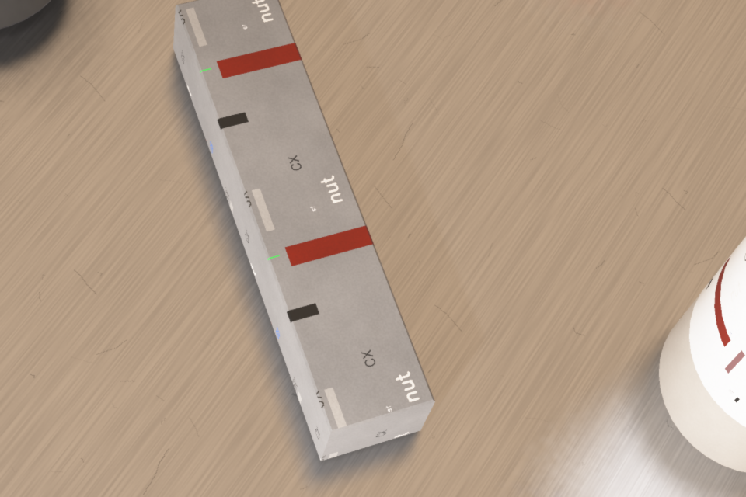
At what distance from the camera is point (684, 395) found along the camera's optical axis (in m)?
0.640

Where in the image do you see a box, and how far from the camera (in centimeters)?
(301, 226), 63.2 centimeters

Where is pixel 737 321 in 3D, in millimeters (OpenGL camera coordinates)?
(128, -26, -581)

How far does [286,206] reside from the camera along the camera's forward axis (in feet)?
2.081

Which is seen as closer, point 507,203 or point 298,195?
point 298,195

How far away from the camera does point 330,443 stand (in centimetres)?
61.1

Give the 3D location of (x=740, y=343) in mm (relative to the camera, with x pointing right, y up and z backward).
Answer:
(129, -34, -584)

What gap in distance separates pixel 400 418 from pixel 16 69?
0.219m

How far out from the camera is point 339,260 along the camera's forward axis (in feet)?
2.059

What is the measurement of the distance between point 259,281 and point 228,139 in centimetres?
5.7

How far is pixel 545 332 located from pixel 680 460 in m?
0.073

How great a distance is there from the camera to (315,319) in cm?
61.6

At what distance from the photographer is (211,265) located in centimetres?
65.8

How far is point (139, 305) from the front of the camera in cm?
64.6

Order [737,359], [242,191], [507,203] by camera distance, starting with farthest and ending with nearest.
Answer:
[507,203] > [242,191] > [737,359]

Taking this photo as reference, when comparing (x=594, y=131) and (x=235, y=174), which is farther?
(x=594, y=131)

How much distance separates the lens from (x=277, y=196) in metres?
0.635

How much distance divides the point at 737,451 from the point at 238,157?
223 millimetres
